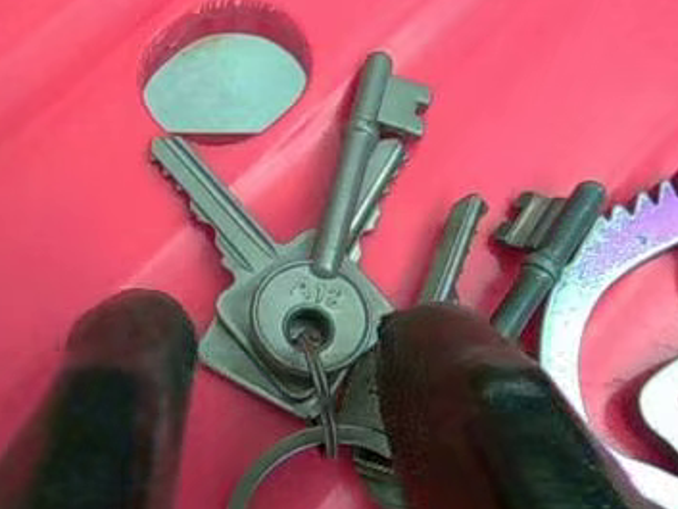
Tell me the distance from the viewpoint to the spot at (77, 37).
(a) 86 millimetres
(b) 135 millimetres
b
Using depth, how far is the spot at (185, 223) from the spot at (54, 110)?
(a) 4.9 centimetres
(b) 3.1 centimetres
b
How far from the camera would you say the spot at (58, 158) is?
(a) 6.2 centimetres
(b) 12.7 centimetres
b
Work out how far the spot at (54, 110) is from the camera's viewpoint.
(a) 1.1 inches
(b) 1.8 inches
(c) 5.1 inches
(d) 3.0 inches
c
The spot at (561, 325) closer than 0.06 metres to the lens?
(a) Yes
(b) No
b
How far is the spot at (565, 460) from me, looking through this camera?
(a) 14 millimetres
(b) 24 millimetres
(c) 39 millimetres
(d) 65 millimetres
d
